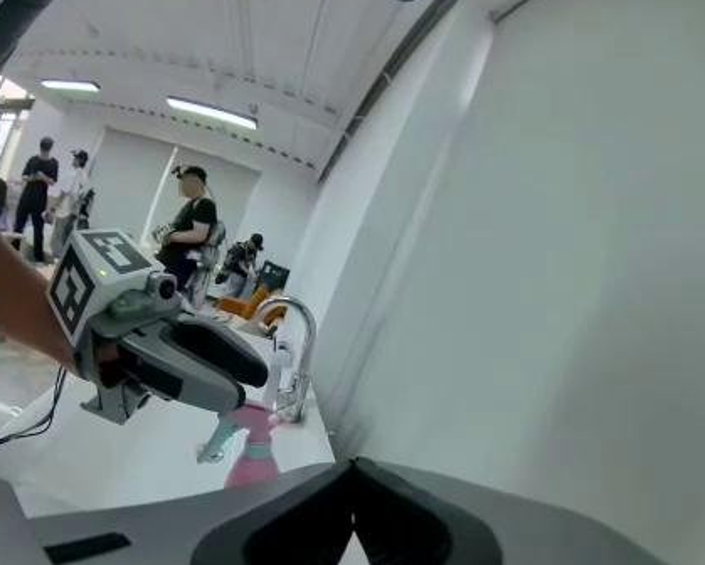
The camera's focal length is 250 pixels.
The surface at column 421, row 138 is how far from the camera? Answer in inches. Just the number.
30.4
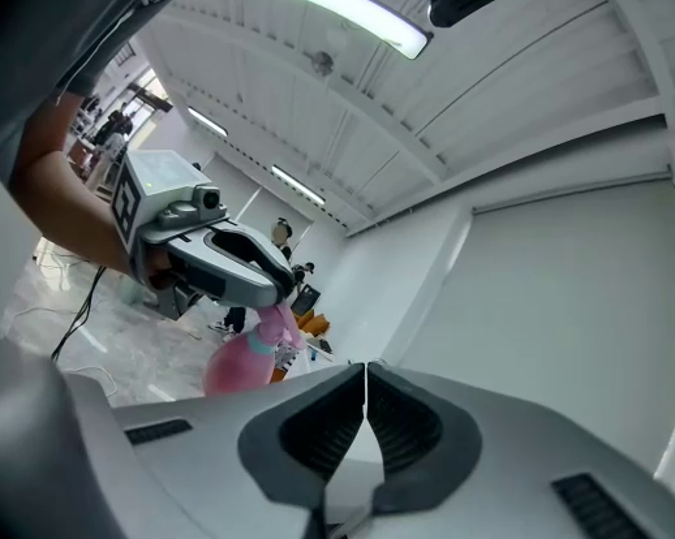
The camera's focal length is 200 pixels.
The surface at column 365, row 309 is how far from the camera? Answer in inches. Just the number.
75.1
